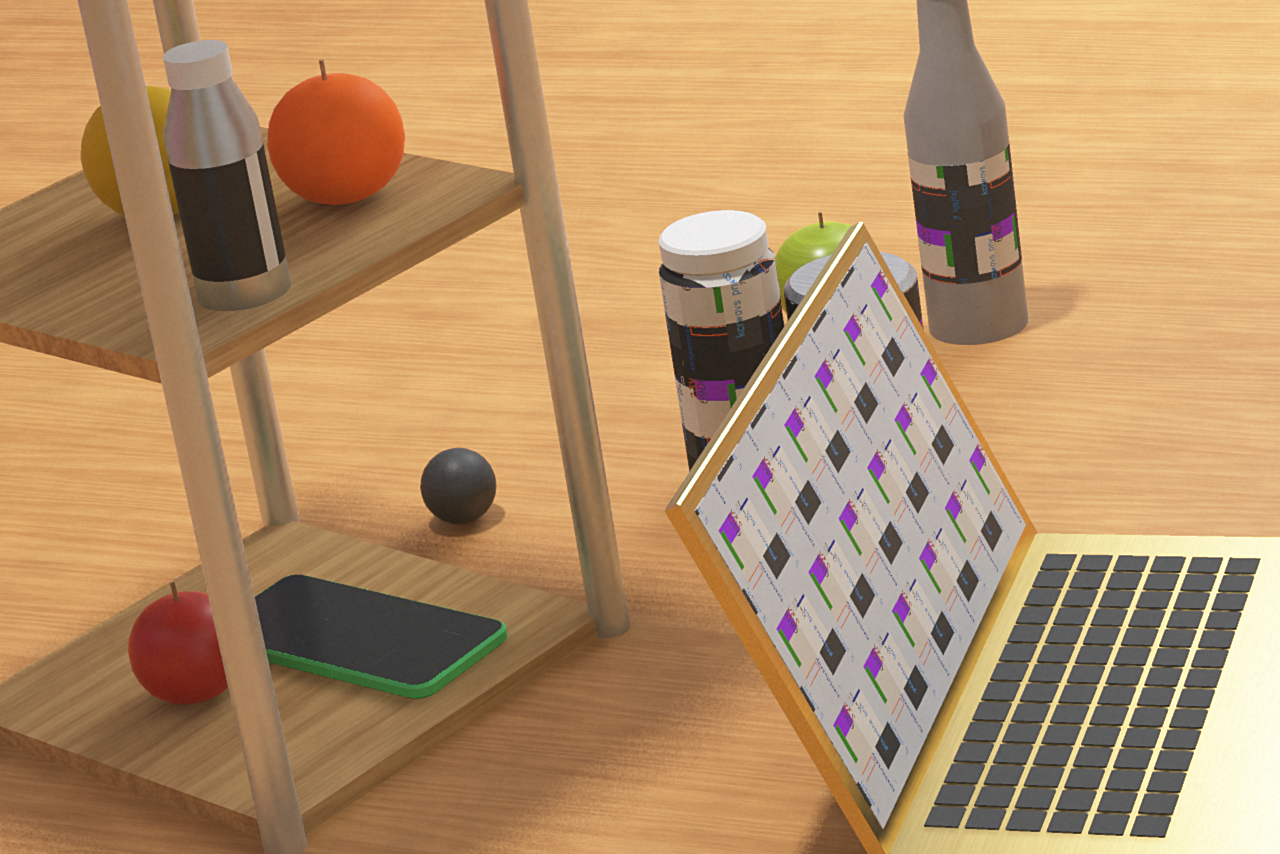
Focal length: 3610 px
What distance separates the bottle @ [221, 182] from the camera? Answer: About 5.4 ft.
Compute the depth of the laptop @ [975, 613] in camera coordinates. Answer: About 5.9 ft.
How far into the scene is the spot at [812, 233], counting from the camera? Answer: About 7.1 ft.
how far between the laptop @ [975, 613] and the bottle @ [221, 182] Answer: About 1.4 ft.
